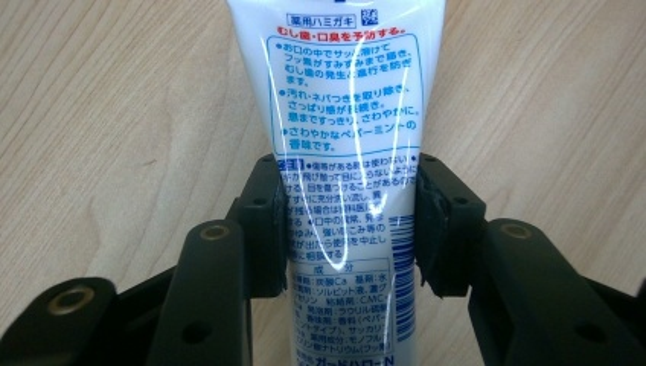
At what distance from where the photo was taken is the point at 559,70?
12.9 centimetres

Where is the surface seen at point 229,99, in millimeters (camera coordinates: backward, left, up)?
(-131, 37, 33)

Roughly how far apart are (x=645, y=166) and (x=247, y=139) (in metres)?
0.15

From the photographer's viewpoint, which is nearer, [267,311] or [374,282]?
[374,282]

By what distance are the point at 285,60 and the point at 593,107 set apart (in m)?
0.12

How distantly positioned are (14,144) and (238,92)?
93 millimetres

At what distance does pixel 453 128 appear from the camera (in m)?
0.13

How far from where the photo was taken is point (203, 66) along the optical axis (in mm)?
132

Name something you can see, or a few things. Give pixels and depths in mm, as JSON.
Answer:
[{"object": "white tube", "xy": [346, 153], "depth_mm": 86}]

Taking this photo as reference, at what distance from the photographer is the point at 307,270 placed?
8.9 cm

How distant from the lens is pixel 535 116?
12.9cm

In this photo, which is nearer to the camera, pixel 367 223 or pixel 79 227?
pixel 367 223

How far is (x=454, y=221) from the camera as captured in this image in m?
0.08

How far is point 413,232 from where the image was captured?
91mm

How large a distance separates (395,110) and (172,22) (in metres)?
0.10

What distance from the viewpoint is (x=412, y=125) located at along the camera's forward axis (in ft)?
0.28

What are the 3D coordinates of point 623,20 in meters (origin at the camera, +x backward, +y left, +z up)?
(-0.130, -0.119, 0.064)
